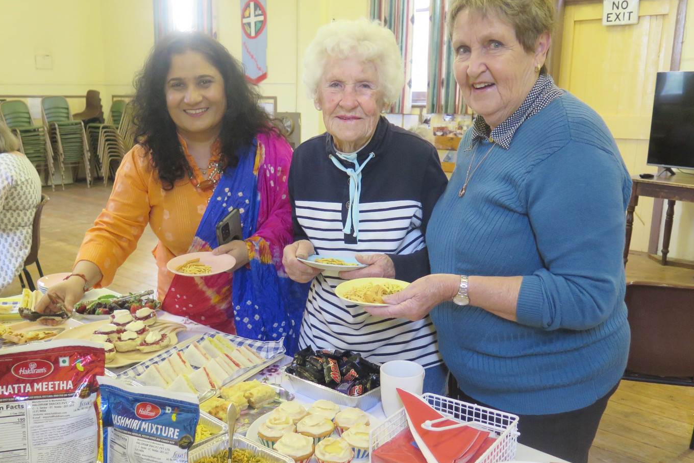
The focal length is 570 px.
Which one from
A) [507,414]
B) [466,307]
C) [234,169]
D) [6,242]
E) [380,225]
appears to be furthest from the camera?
[6,242]

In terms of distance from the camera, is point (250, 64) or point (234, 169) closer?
point (234, 169)

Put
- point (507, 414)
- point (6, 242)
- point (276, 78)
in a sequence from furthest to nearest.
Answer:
point (276, 78) → point (6, 242) → point (507, 414)

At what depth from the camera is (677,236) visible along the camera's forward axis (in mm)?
5629

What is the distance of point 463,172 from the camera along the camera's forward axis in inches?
59.9

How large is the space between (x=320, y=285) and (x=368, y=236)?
236 mm

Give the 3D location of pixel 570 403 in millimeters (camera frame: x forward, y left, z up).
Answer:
(1338, -512, -393)

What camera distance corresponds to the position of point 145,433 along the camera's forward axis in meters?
0.87

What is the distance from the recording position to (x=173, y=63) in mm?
2019

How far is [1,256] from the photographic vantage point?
12.9ft

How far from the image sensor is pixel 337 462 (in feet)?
3.62

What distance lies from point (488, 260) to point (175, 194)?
4.05ft

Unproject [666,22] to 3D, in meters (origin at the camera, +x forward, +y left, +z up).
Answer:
(5.39, -2.96, 1.94)

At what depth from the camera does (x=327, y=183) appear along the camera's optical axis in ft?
5.76

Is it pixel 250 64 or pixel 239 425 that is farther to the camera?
pixel 250 64

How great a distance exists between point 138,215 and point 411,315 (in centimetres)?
122

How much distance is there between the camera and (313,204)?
5.83ft

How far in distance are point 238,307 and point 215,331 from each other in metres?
0.17

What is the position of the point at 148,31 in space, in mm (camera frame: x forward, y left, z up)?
(10152, 3613, 3635)

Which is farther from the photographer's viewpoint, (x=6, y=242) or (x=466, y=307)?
(x=6, y=242)

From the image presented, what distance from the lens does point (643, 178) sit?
16.4 feet

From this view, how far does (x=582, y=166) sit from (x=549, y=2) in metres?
0.41

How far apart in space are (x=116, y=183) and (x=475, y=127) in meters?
1.38
